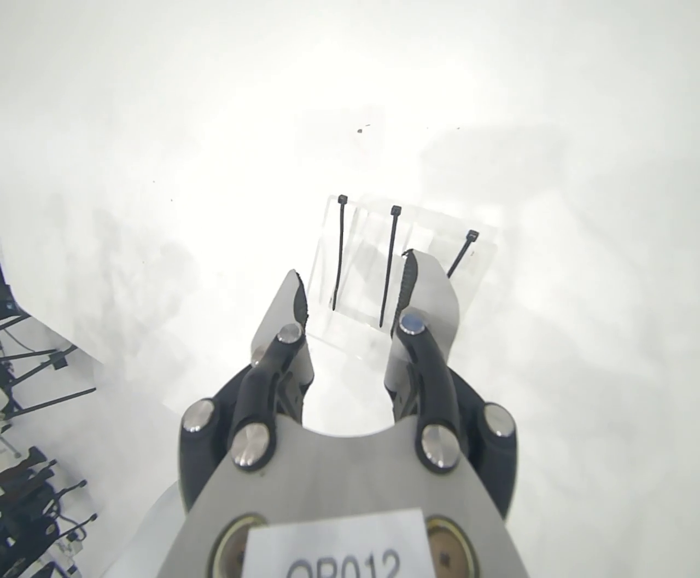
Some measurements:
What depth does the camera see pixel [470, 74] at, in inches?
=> That's 5.2 inches.
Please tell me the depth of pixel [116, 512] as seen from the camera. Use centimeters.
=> It's 248.7 centimeters away.
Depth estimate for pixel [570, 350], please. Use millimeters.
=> I'd say 152 millimeters.
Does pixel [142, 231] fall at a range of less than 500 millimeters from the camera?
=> yes
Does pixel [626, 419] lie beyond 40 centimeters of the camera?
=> no
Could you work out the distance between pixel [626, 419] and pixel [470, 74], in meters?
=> About 0.223 meters, straight-line.
